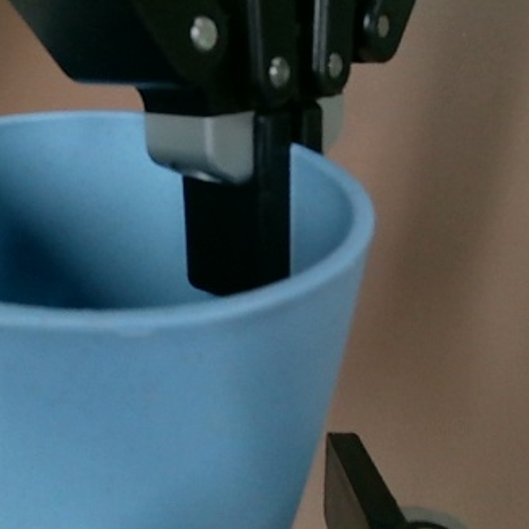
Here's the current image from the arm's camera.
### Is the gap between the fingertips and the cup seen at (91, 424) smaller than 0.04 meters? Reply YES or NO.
NO

